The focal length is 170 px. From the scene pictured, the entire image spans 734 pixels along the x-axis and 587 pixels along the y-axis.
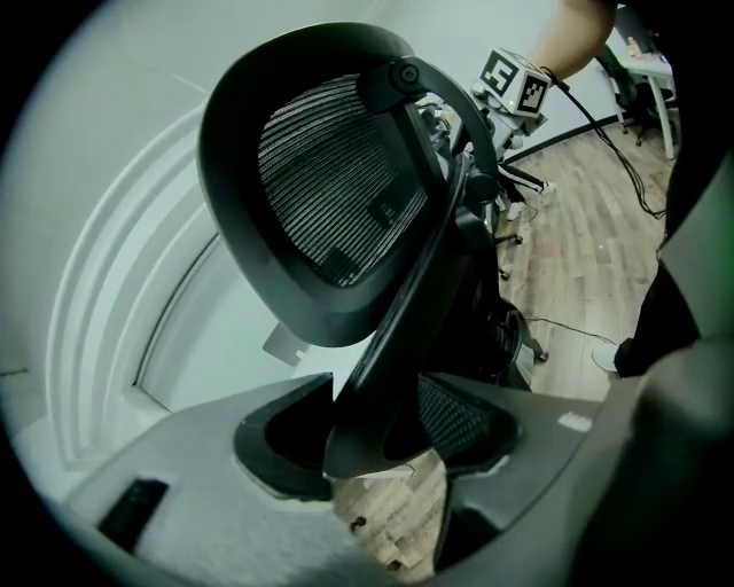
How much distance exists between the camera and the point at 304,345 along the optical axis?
3.348 feet

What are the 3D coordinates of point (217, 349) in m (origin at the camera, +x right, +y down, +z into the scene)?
(-1.085, 0.406, 0.962)

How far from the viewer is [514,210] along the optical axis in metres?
1.325

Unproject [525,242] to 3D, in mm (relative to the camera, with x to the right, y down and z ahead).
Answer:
(1287, -412, 1122)

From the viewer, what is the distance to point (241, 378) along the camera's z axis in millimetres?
1018

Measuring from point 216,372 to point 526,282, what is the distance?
2284mm

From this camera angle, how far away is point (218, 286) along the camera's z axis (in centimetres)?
100.0

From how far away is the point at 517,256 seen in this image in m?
1.119

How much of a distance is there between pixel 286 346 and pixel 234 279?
637mm

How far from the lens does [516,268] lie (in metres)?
1.073

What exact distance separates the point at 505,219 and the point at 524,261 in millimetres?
672

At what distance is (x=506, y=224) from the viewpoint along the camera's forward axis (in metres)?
1.391

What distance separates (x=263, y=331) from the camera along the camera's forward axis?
3.702 feet

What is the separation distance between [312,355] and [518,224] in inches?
80.01

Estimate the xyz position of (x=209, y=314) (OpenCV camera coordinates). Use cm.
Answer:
(-113.0, 16.0, 95.5)

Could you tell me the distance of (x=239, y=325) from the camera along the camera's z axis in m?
1.053
